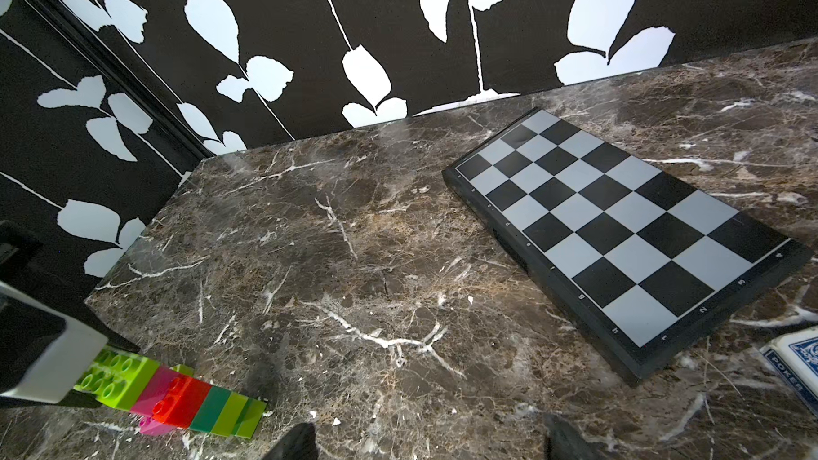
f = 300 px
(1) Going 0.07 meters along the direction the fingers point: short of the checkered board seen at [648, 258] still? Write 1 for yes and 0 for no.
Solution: 1
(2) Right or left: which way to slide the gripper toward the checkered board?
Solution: For the checkered board, it's right.
